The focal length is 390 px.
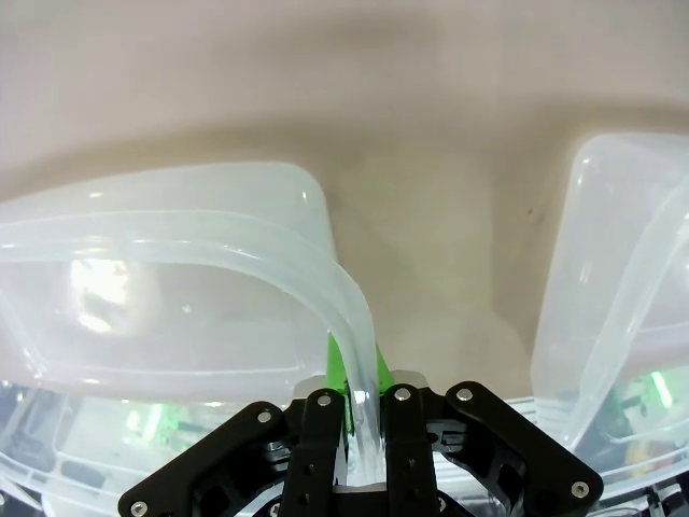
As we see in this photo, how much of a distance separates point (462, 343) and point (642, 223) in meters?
0.131

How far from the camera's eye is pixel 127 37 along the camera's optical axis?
13.8 cm

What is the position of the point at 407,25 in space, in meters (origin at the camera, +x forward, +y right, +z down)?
(0.135, 0.025, -0.096)

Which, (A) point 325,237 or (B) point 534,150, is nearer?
(B) point 534,150

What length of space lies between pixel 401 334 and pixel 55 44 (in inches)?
10.01

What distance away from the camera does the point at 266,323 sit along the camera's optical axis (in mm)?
220

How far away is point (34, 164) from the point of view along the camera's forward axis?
0.175 meters

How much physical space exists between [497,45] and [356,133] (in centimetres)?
7.2

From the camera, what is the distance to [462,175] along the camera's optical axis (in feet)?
0.560

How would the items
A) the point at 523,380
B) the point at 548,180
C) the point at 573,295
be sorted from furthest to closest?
the point at 523,380
the point at 573,295
the point at 548,180

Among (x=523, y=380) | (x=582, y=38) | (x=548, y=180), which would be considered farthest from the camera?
(x=523, y=380)

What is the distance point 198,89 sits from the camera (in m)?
0.154

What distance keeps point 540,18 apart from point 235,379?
26.3 centimetres

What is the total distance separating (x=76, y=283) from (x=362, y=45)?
215 millimetres

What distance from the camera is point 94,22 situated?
132 mm

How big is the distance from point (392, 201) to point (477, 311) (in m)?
0.085

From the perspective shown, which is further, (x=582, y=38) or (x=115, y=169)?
(x=115, y=169)

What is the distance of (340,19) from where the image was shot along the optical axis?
0.136 m

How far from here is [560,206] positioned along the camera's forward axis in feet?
0.574

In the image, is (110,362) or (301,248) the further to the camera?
(110,362)

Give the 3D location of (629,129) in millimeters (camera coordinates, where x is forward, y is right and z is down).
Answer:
(147, 138, -67)

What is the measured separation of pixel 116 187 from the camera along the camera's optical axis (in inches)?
7.15

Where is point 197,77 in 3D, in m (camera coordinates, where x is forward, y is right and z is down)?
(0.151, -0.065, -0.083)
